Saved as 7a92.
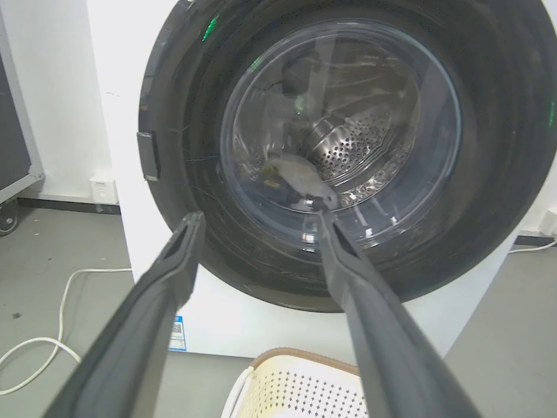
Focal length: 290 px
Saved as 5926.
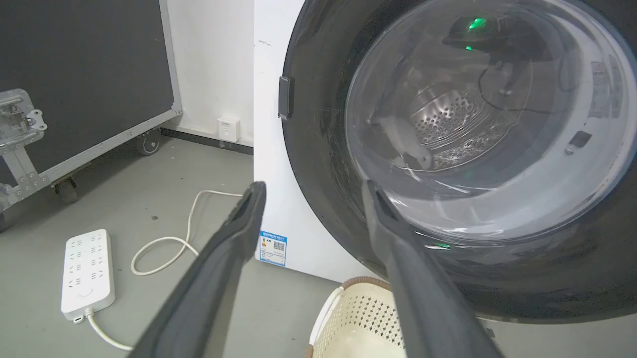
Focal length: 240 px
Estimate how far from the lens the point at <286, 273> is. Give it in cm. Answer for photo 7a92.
42.6 centimetres
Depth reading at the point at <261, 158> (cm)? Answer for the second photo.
46.6 centimetres
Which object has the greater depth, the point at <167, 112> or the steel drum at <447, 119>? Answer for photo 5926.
the point at <167, 112>
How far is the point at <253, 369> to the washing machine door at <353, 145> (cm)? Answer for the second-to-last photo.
37.8 centimetres
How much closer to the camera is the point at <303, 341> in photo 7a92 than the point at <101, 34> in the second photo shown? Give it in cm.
11.4 centimetres
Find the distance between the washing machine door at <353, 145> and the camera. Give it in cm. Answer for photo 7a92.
40.8 centimetres
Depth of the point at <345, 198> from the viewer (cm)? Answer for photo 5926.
43.0 centimetres
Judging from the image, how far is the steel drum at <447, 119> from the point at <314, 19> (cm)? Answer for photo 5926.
25.2 centimetres
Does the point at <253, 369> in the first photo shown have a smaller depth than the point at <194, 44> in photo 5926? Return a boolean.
true
